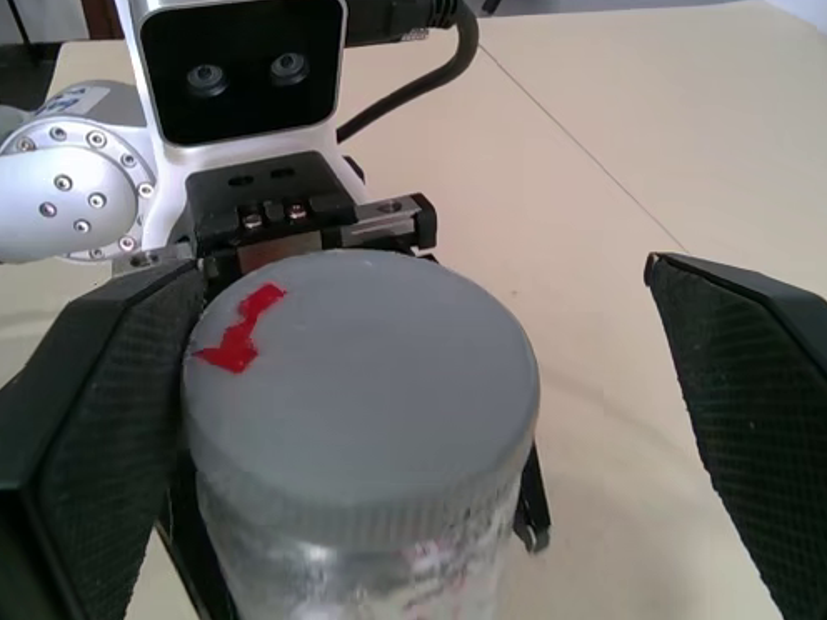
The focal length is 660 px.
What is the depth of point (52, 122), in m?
0.213
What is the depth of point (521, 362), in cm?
8.7
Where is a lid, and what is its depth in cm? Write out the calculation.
Pixel: (357, 382)
Edges: (184, 400), (537, 400)
Size in the image = 537 - 184 = 353 px
True size: about 4.4 cm
Distance from the camera = focal length * true size / size in the image = 660 * 4.4 / 353 = 8.2 cm
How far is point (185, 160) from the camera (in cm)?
15.5
